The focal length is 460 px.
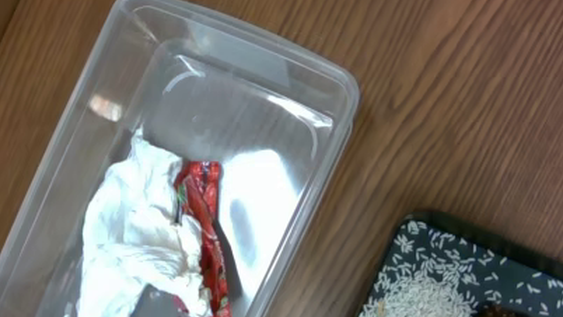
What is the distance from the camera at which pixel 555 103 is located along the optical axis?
1.253ft

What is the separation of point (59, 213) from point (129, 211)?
66 millimetres

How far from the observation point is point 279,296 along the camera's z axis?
385 millimetres

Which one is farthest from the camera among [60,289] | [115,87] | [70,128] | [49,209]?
[60,289]

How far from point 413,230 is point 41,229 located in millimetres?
302

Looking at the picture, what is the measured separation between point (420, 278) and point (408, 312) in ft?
0.095

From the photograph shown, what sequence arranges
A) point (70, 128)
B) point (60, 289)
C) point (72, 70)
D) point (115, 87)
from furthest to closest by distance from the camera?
point (72, 70) > point (60, 289) > point (115, 87) > point (70, 128)

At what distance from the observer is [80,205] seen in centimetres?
39.5

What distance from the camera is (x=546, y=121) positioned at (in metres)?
0.381

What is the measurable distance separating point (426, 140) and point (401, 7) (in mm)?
114

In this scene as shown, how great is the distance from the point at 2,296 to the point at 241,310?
192mm

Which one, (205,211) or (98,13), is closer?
(205,211)

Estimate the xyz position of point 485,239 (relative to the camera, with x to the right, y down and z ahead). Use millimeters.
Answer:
(157, 63, 367)

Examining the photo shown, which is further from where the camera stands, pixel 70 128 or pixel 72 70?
pixel 72 70

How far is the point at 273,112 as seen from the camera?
401 mm

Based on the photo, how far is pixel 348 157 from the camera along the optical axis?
393 mm

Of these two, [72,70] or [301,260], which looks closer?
[301,260]

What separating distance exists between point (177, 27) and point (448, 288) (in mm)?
293

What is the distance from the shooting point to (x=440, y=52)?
396mm

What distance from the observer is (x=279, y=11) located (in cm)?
41.3

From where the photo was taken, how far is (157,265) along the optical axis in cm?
32.5

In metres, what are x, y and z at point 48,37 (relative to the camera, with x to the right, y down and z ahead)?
(-0.232, -0.121, 0.436)

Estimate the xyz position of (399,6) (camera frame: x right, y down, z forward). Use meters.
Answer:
(0.097, -0.126, 0.404)
